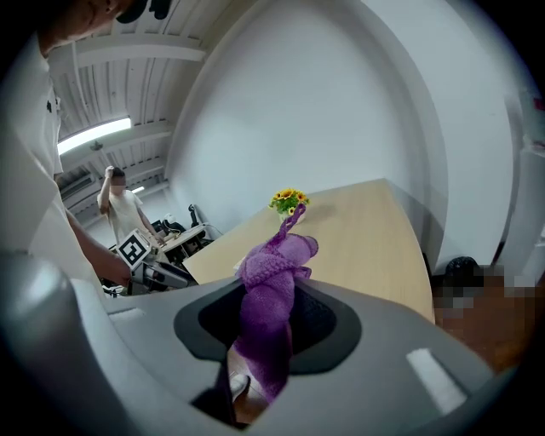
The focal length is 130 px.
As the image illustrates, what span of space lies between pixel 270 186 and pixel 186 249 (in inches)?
65.99

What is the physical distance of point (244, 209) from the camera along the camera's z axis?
166.5 centimetres

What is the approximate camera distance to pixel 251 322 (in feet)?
0.236

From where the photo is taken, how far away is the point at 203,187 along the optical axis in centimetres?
211.1

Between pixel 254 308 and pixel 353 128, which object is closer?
pixel 254 308

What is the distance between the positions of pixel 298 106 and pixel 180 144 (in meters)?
2.444

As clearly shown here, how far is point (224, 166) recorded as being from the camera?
1.543 meters

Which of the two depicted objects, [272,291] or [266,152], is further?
[266,152]

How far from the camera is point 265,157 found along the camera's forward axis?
1.136 metres

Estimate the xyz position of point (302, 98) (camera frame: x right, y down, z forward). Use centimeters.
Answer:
(22.1, -83.0, 71.2)

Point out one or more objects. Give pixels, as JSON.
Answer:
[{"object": "purple cloth", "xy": [277, 256]}]

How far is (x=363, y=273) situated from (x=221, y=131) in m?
1.741

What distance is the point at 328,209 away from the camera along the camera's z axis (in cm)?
59.1

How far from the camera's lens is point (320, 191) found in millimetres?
971

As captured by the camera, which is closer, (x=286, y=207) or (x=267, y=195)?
(x=286, y=207)

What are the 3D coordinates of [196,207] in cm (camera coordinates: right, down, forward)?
(-171.9, -18.3, 269.3)

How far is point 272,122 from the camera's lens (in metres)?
0.930

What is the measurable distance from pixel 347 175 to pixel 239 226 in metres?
0.870
